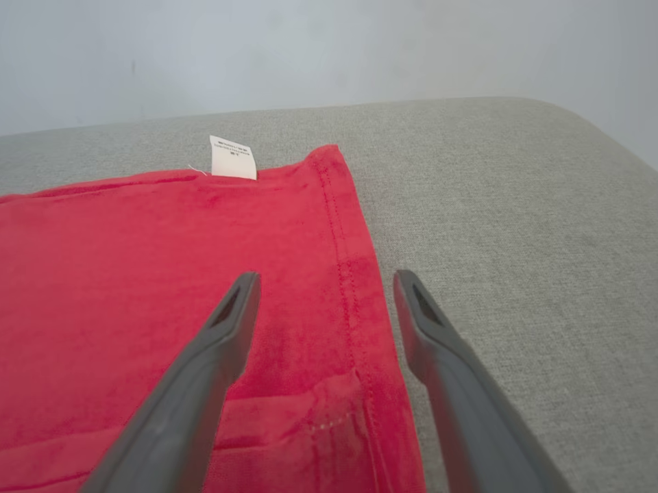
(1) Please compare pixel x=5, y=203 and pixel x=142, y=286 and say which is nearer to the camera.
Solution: Pixel x=142, y=286.
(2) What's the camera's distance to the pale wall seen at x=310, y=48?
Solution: Approximately 471 mm.
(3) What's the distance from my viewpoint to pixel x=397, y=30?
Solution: Approximately 459 mm.
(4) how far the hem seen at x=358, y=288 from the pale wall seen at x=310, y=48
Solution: Approximately 446 mm.
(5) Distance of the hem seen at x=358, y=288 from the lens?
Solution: Approximately 141 mm.
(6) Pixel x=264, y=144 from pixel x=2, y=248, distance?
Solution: Approximately 152 mm.
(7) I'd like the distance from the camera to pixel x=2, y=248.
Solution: Approximately 166 mm.
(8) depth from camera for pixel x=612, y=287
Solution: Approximately 142 mm.
